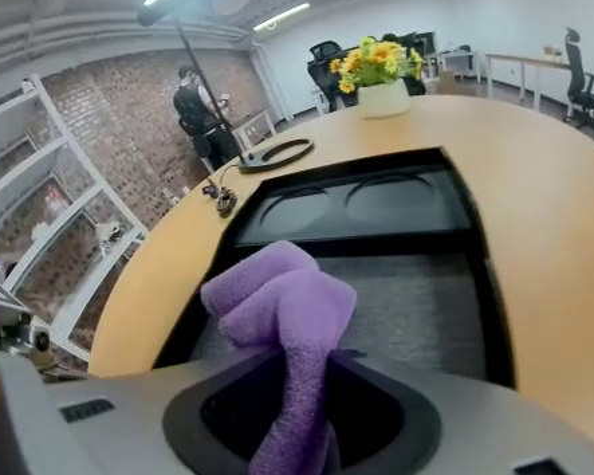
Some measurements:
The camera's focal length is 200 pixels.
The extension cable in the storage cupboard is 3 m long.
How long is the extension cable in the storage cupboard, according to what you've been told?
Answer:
The extension cable in the storage cupboard is 3 m long.
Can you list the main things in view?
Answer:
I can see a purple cloth, a black tray, a round wooden table, yellow flowers in a white pot, a lamp, white shelves, office chairs and a person by a brick wall.
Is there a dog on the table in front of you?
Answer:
No, there is no dog on the table.
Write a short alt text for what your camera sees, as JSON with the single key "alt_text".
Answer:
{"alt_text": "A purple cloth held by a gripper over a black tray on a round wooden table, with a pot of yellow flowers and a brick wall behind."}
Estimate depth: the point at (208, 226). I need it in inches. Format: JSON
Answer:
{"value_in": 13.1}
So how far away from us is the point at (330, 214) in this picture? I need it in inches. Format: JSON
Answer:
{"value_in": 7.2}
From the camera's point of view, is the cloth near (275, 309) or the brick wall near (141, 109) farther away? Format: JSON
Answer:
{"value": "brick wall"}
The point at (122, 173) closer than 140 in to the lens? Format: JSON
Answer:
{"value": true}
